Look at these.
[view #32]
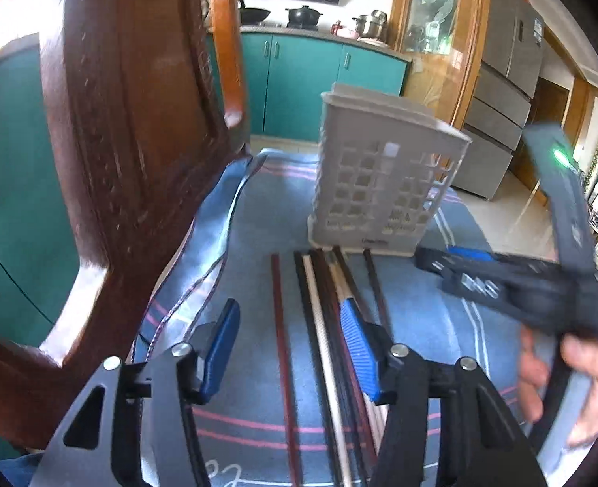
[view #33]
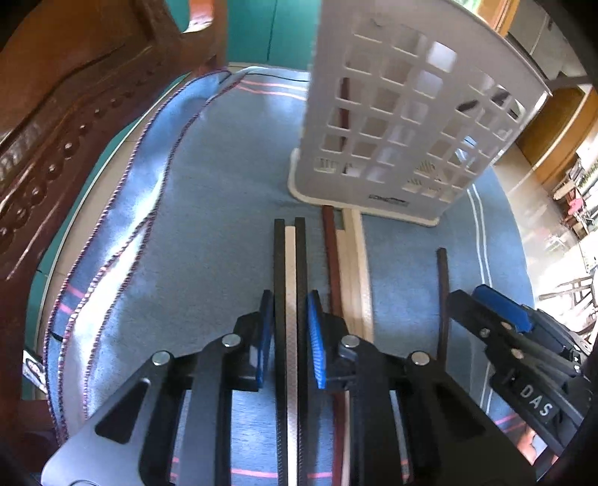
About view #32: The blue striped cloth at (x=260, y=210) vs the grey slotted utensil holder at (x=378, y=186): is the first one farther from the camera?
yes
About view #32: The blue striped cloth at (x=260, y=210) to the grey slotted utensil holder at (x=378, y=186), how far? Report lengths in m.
0.139 m
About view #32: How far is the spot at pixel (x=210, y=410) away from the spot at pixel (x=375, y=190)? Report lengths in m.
0.226 m
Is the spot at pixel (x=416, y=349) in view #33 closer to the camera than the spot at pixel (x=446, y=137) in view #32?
yes
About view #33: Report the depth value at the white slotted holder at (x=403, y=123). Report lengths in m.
0.109 m
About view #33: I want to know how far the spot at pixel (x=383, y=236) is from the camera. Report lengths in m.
0.156 m
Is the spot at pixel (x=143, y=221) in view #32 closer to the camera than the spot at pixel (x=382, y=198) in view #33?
yes
